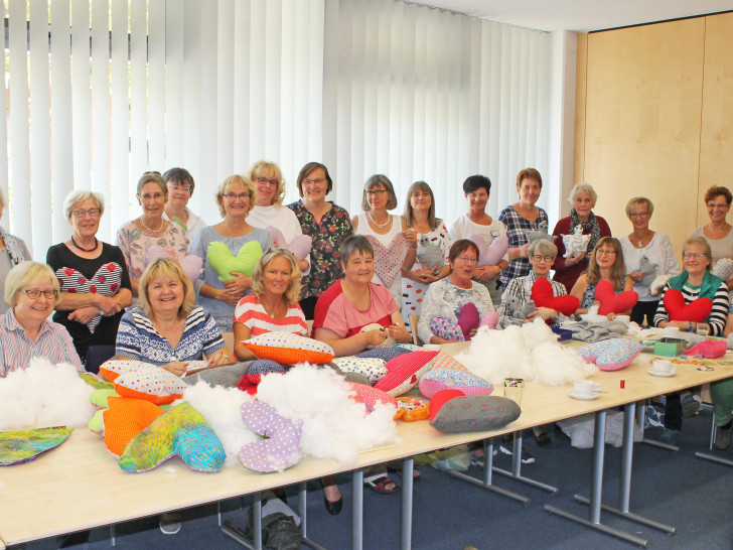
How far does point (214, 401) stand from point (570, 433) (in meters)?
2.38

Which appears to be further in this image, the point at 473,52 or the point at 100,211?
the point at 473,52

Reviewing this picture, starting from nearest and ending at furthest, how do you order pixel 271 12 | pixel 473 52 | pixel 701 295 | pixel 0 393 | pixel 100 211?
pixel 0 393, pixel 100 211, pixel 701 295, pixel 271 12, pixel 473 52

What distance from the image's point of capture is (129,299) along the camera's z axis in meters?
3.27

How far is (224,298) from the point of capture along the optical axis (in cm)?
345

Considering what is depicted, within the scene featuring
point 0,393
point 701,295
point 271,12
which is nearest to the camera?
point 0,393

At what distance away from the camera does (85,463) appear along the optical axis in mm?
1869

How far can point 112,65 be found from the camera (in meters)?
4.37

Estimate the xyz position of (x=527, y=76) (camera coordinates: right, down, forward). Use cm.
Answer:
(150, -185, 679)

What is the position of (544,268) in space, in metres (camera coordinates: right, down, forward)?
(0.98, -0.04, 4.02)

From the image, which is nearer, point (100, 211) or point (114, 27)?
point (100, 211)

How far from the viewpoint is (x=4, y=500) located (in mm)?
1621

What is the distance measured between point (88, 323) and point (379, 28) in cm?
347

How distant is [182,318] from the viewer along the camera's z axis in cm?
291

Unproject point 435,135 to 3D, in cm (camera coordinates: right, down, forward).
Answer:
(58, -117, 611)

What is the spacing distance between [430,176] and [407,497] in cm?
406

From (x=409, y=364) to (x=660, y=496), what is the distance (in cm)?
164

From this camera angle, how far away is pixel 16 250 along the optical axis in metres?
3.28

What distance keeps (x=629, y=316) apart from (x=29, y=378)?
127 inches

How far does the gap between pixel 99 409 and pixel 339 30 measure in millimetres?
3892

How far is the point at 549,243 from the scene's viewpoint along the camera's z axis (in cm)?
405

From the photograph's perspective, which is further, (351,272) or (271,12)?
(271,12)

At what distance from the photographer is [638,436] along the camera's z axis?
13.0 feet
